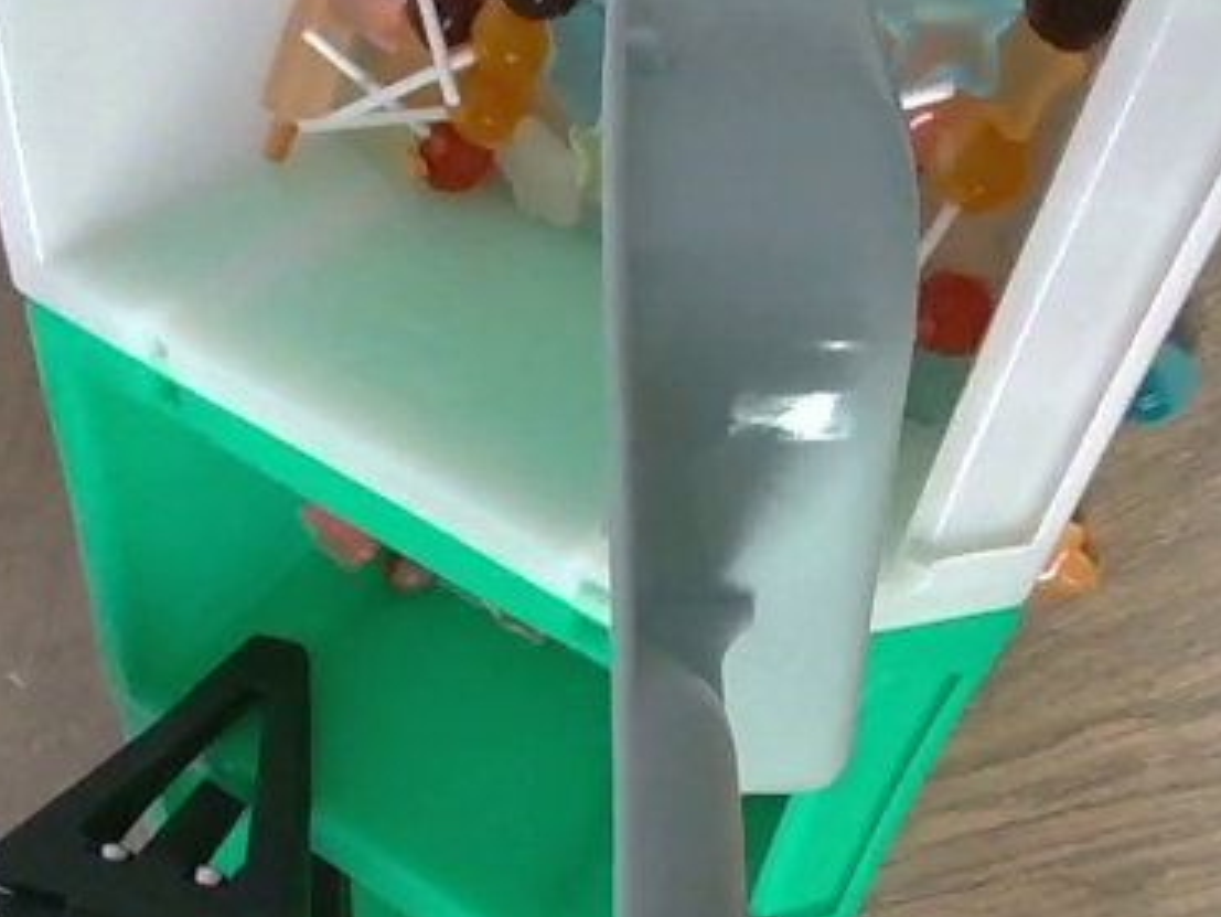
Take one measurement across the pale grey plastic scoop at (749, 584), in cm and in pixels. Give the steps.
True size: about 2.4 cm
Edges: (613, 584), (871, 584)
Size in the image = 871 - 613 = 258 px
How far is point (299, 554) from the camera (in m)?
0.329
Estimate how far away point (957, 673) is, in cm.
22.7
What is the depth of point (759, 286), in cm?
9.9
